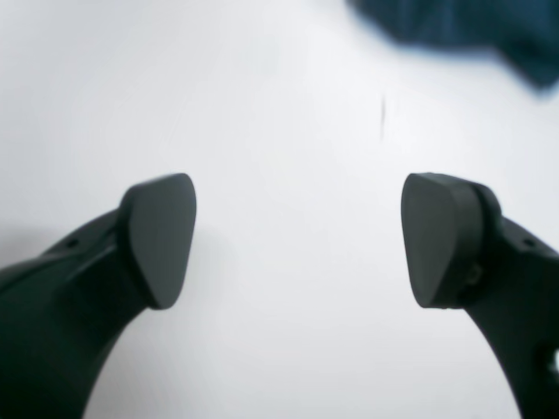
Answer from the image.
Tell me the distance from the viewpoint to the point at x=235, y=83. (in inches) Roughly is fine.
9 inches
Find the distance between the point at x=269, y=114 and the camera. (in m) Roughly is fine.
0.22 meters
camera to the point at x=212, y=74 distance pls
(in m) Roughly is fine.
0.24 meters
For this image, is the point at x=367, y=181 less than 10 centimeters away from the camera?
no
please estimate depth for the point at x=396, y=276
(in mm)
180 millimeters
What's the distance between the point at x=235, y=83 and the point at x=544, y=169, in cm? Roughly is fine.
22 centimeters
